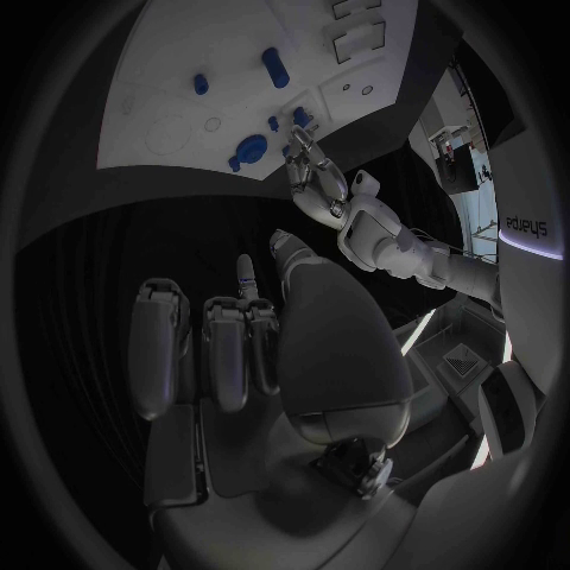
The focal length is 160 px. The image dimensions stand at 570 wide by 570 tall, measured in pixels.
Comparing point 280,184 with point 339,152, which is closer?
point 339,152

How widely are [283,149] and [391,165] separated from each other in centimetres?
117.0

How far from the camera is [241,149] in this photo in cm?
23.9

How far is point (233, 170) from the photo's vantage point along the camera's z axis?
27.4 cm

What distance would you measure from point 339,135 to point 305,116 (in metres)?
0.204

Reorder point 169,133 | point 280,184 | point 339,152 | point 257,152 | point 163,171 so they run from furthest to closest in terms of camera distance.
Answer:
point 280,184
point 339,152
point 257,152
point 163,171
point 169,133

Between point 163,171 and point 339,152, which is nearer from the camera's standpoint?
point 163,171

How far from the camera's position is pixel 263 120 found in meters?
0.206

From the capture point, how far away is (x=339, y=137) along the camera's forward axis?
1.103ft

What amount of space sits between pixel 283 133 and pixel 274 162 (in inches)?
4.10

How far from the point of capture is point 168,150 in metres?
0.159

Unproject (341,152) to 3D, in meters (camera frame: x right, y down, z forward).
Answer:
(0.198, -0.358, 0.438)

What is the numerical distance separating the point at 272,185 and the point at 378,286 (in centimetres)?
98.2

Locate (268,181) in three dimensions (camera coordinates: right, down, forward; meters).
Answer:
(-0.042, -0.271, 0.468)

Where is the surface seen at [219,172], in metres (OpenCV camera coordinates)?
(-0.137, -0.197, 0.295)

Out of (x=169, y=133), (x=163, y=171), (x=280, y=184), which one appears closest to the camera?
(x=169, y=133)

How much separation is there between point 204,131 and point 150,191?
0.146 metres

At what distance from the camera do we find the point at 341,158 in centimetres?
48.6

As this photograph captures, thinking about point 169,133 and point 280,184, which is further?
point 280,184

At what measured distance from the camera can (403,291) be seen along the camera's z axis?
1.050 meters

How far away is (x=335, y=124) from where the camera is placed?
26.9 centimetres

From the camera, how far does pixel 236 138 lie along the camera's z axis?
0.220 meters

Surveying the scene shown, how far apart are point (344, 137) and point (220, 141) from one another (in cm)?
33.7
